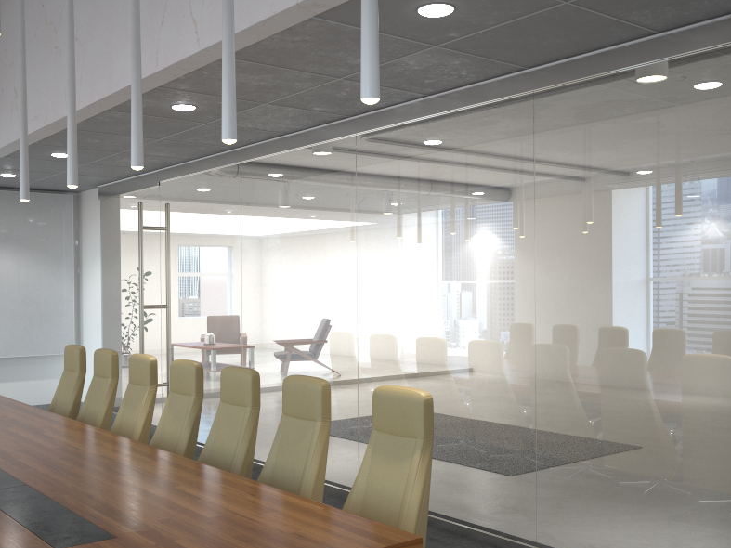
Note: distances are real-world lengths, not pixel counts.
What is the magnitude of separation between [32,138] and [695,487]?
22.2 feet

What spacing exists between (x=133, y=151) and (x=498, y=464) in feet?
11.6

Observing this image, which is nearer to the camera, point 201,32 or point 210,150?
point 201,32

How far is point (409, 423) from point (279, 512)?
3.03ft

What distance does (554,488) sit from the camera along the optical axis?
228 inches

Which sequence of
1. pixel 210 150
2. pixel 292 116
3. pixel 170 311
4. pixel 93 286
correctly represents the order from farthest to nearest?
pixel 93 286 > pixel 170 311 > pixel 210 150 > pixel 292 116

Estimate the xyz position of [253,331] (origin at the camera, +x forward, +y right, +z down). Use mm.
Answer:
(8826, -1213, 617)

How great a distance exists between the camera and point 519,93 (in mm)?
6029

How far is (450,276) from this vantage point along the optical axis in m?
6.58

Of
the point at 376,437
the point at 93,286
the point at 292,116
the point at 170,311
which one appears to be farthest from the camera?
the point at 93,286

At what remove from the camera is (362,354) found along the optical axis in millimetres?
7414

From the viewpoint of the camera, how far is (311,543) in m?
3.38

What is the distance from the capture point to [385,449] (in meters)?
4.56

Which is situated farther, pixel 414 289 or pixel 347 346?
pixel 347 346

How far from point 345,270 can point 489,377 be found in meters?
1.93

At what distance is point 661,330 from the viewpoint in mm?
5195

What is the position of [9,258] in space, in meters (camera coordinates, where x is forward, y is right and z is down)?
(12.00, -5.28, -0.23)

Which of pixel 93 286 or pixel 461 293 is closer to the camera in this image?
pixel 461 293

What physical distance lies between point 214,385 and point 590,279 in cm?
523

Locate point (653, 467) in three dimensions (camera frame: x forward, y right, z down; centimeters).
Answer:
(523, 180, 122)

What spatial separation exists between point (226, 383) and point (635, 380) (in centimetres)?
275

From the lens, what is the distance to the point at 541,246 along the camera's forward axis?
590cm

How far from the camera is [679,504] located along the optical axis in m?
5.09
